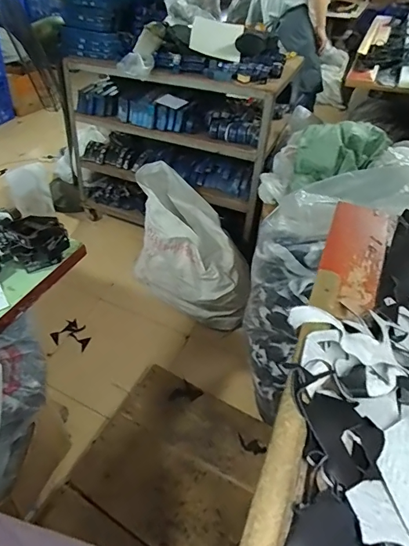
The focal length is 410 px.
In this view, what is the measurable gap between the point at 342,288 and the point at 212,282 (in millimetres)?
1047

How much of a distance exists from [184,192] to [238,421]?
3.391ft

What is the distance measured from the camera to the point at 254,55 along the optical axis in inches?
68.75

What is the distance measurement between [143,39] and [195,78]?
322 mm

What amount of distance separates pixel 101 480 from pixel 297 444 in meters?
1.04

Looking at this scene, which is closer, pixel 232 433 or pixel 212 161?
pixel 232 433

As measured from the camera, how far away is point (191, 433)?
1501 mm

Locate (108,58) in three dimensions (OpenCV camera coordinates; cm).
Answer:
(-46.2, -103.3, 180.1)

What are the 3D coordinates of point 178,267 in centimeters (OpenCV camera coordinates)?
(-11.9, -3.1, 182.1)

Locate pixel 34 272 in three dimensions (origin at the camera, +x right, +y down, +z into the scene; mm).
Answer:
(-481, -2, 1114)

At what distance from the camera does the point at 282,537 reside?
1.560 feet

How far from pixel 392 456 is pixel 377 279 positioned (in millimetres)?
334

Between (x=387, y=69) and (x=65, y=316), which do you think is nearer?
(x=387, y=69)

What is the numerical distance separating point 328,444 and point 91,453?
3.508ft

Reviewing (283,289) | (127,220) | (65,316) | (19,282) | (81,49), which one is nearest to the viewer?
(19,282)

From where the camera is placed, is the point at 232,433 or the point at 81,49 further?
the point at 81,49

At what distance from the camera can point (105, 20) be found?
179.0 centimetres

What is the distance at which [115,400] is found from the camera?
1813 millimetres

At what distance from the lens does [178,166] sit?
84.74 inches

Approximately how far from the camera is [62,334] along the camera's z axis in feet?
6.11

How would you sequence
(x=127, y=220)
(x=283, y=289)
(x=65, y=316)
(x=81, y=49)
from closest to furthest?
(x=283, y=289), (x=81, y=49), (x=65, y=316), (x=127, y=220)

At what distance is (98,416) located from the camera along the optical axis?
1.66 meters

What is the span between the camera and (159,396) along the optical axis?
1550 mm
